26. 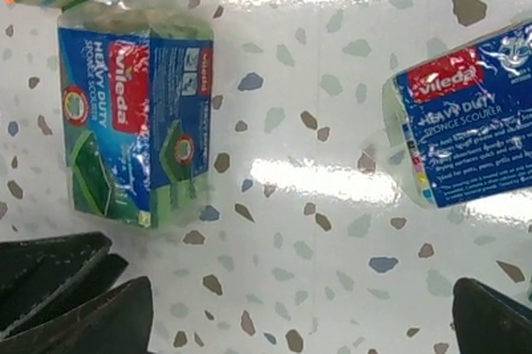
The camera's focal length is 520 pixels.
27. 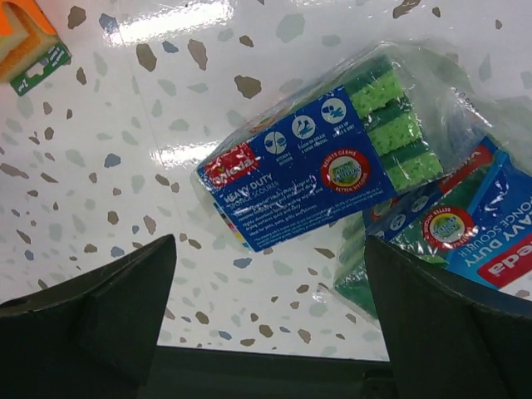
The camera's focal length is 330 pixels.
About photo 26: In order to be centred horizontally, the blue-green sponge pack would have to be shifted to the right.
